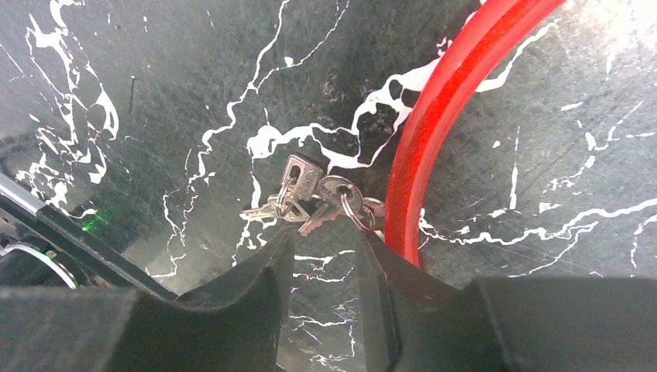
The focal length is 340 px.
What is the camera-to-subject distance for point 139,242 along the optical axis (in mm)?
235

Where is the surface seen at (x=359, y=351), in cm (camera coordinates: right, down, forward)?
(2.0, 10.4, 21.5)

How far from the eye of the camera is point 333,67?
0.11m

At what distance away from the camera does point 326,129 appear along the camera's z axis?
12.8 cm

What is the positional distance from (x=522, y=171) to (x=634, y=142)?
29mm

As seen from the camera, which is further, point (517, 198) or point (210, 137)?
point (210, 137)

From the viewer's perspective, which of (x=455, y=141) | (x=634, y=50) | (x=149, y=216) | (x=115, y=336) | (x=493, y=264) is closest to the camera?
(x=115, y=336)

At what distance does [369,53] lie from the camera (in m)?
0.11

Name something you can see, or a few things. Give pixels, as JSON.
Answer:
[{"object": "red cable lock", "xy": [449, 101]}]

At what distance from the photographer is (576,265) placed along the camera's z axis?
0.404 ft

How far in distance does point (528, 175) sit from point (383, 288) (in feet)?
0.22

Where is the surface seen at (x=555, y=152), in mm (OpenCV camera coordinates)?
(70, -12, 103)

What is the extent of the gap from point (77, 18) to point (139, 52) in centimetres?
3.1

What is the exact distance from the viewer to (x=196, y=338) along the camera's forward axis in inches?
1.92

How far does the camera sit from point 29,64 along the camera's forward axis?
16.7cm

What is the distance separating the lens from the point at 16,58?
0.549 feet

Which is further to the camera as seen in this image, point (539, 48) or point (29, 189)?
point (29, 189)

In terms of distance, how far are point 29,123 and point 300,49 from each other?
0.19 metres
